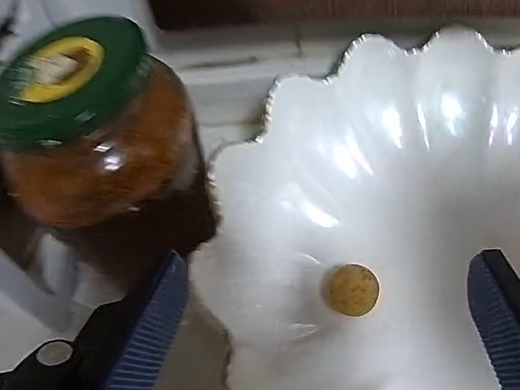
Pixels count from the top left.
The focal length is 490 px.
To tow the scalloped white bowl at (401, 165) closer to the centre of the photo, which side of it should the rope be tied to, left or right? Left
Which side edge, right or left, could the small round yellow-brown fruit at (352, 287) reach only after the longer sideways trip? Left
